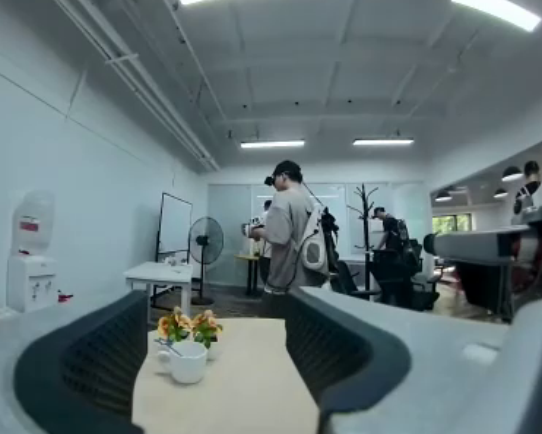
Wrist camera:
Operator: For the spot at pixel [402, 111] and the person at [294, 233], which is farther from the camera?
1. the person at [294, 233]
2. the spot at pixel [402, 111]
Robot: 2
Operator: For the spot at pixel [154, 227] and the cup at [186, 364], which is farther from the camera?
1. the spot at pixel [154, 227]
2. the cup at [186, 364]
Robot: 1
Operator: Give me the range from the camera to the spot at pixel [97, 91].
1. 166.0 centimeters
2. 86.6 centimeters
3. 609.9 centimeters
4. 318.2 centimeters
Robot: 1
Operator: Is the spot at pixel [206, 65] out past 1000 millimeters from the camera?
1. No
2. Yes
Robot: 2
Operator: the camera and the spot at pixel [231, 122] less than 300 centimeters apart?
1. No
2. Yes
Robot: 1
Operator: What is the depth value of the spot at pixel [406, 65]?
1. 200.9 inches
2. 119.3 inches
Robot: 2
